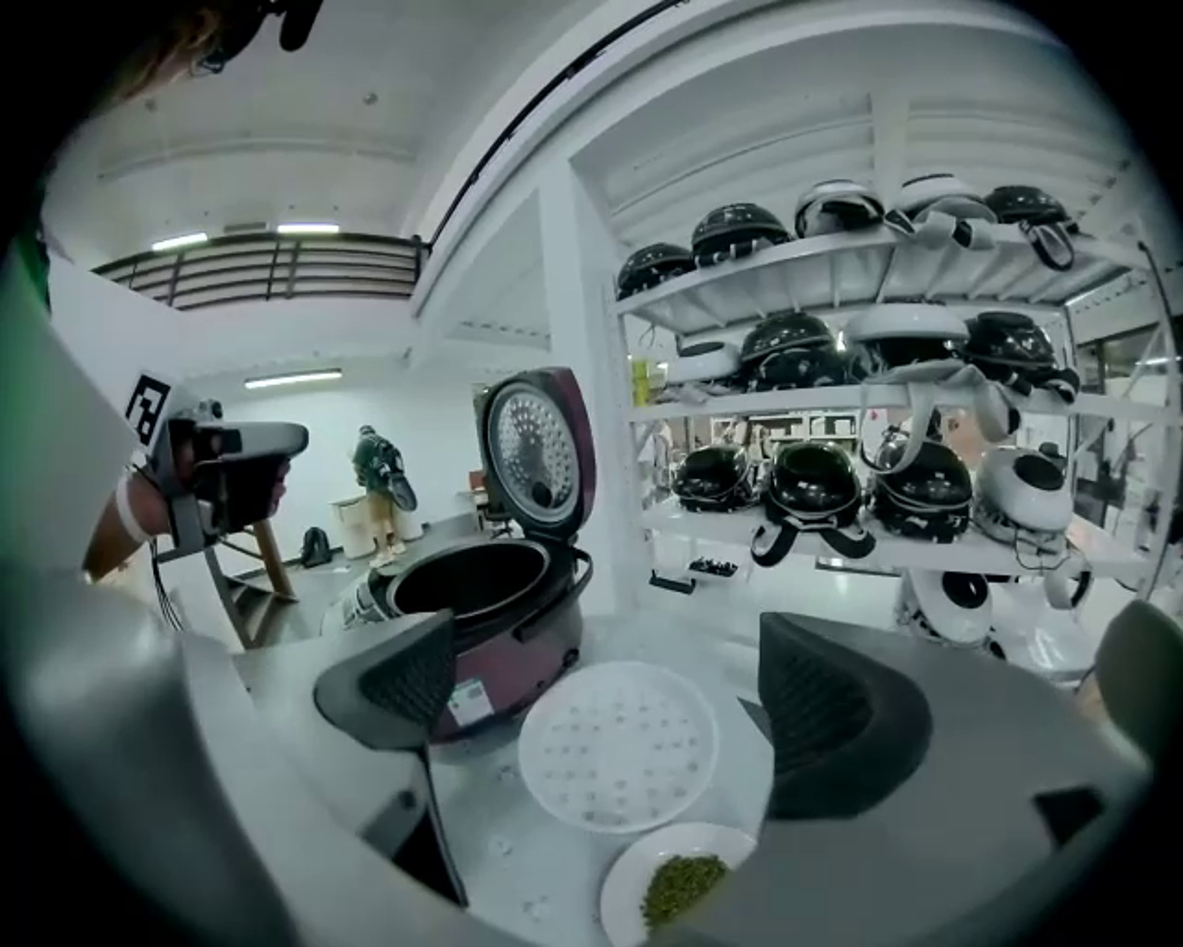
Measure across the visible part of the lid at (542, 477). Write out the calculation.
Physical size ≈ 27.2 cm
Endpoints: (522, 374), (555, 539)
Size in the image = sqrt((555 - 522)^2 + (539 - 374)^2) = 168 px
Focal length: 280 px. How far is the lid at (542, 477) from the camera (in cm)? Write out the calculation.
Depth = focal length * physical size / size in the image = 280 * 27.2 / 168 = 45.3 cm
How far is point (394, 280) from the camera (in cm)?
233.6
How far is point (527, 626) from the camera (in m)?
0.30
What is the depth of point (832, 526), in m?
0.68
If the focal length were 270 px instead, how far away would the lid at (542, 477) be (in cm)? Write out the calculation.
Depth = focal length * physical size / size in the image = 270 * 27.2 / 168 = 43.7 cm
